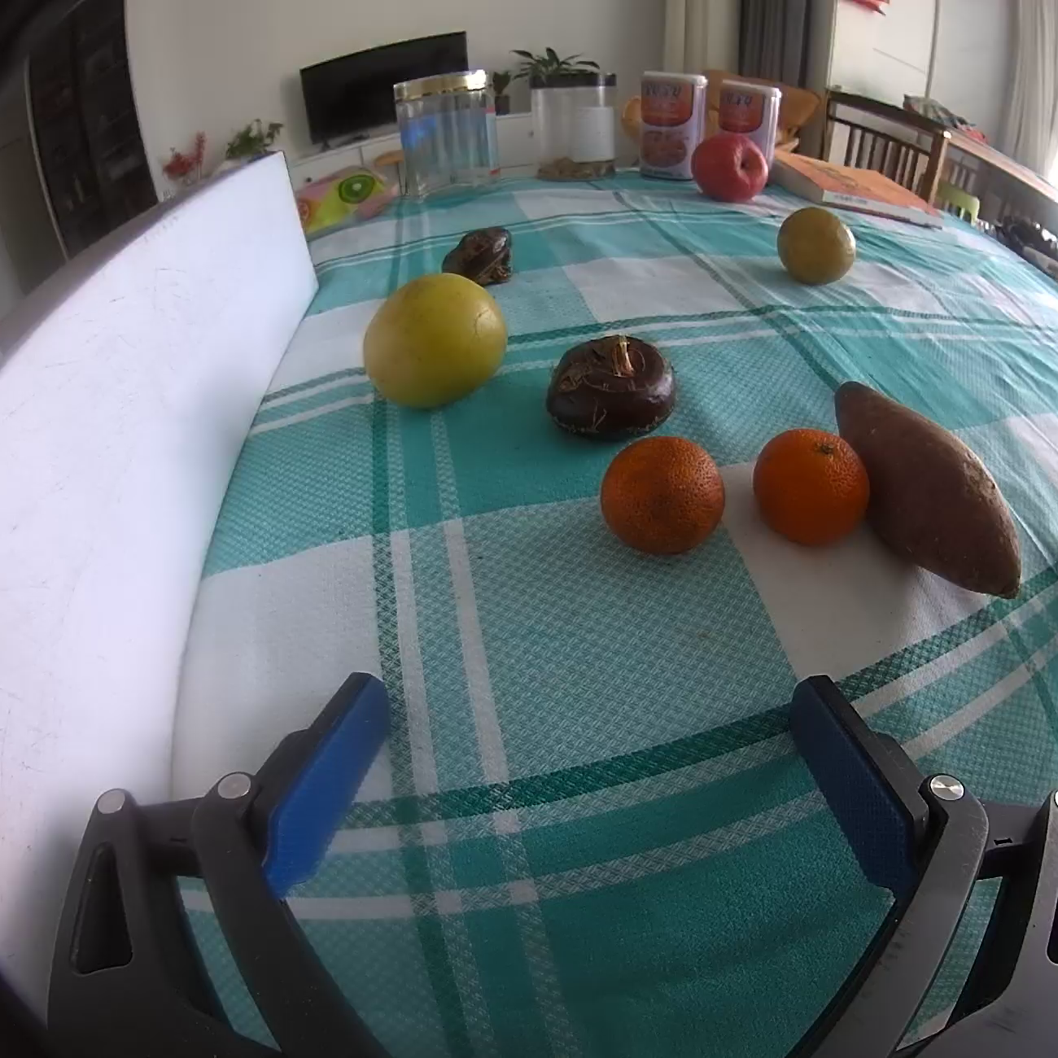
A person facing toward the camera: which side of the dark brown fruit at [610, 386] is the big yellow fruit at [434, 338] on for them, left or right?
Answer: right
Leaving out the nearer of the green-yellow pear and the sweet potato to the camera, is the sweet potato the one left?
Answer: no
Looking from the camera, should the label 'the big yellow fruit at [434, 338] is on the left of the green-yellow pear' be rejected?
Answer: no
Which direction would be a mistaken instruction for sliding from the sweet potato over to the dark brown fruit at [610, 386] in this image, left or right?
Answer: right
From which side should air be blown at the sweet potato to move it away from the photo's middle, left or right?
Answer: left
